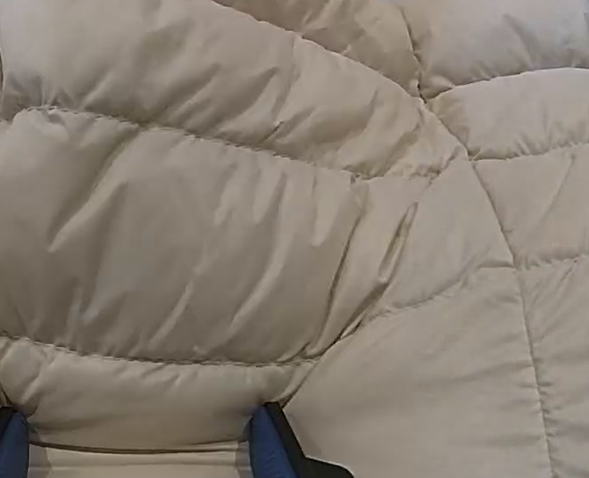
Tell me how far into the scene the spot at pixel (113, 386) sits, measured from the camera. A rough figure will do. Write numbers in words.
eleven centimetres
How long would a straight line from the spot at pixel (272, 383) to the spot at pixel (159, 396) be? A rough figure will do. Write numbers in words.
three centimetres
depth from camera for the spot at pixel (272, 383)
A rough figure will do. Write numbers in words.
twelve centimetres
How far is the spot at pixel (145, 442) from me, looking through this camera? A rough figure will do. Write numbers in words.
eleven centimetres
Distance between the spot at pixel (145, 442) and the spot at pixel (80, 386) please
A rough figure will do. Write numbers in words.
two centimetres
